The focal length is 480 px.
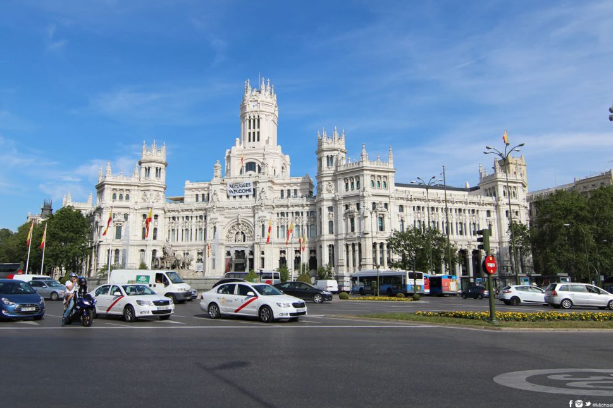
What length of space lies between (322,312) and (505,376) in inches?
710

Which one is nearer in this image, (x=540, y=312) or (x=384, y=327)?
(x=384, y=327)

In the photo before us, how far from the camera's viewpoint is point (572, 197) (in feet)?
241

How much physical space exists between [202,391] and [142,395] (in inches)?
39.8

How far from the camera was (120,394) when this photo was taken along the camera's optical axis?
8.14 m

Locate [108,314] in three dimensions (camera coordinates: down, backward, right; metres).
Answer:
(5.25, -22.50, -9.42)

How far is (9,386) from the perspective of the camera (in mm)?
8566

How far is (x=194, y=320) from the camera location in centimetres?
2209

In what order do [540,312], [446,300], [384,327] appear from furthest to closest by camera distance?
[446,300] > [540,312] > [384,327]

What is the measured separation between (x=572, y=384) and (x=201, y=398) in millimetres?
6815

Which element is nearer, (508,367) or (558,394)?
(558,394)

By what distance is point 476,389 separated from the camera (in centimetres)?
873

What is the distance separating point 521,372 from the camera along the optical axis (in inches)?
405

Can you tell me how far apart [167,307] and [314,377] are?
1379cm

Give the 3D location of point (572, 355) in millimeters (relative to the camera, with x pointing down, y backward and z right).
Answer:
(4017, -12781, 7052)

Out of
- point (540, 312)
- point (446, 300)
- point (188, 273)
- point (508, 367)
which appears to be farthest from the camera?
point (188, 273)

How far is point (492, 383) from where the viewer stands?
9255 millimetres

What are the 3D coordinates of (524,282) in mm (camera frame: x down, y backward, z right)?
(10309, -62791, 28425)

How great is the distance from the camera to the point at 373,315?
24409mm

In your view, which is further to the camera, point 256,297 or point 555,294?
point 555,294

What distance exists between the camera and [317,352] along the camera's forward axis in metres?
12.9

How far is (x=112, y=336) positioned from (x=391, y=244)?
64285 millimetres

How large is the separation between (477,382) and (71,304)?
53.6 ft
